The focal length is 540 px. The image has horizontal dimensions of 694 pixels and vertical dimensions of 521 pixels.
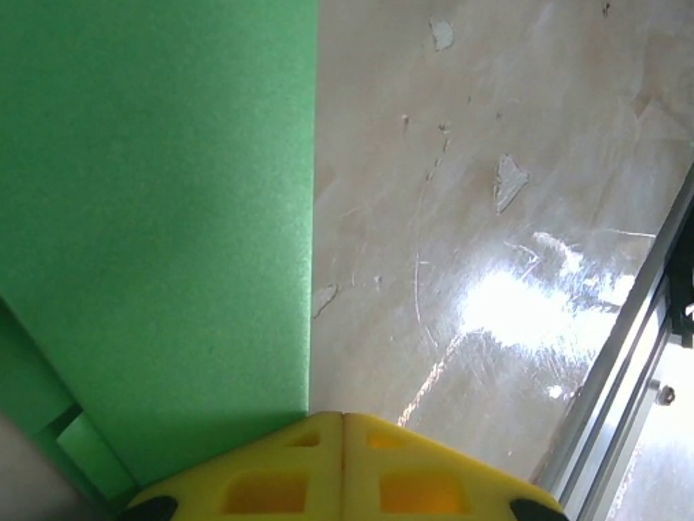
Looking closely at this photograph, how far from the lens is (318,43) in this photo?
0.262 feet

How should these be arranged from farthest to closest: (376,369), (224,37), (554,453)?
(554,453)
(376,369)
(224,37)

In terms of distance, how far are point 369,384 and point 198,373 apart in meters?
0.04

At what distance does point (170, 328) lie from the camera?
6.6 cm

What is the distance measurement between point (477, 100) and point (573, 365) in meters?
0.11

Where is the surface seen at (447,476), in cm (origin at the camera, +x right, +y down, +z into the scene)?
(1.3, 2.8, 7.1)

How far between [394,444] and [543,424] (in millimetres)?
114

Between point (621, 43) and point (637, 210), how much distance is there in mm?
69

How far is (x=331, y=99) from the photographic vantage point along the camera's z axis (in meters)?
0.08

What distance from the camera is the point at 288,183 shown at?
72 mm

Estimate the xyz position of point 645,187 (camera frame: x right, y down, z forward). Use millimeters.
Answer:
(117, -29, 212)

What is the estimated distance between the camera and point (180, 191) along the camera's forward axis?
2.43 inches

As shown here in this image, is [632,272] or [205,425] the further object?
[632,272]

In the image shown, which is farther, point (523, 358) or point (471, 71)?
point (523, 358)

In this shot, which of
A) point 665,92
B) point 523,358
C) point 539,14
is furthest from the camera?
point 665,92

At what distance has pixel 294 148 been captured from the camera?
0.233ft

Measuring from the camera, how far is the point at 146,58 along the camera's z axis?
0.06 meters

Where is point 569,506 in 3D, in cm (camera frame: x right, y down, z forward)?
(8.6, 9.5, 21.1)

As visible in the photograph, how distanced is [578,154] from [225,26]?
0.419 feet

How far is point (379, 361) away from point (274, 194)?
4.7cm

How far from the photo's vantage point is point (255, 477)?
0.07 m

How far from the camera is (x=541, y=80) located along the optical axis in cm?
13.3

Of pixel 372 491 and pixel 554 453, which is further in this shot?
pixel 554 453
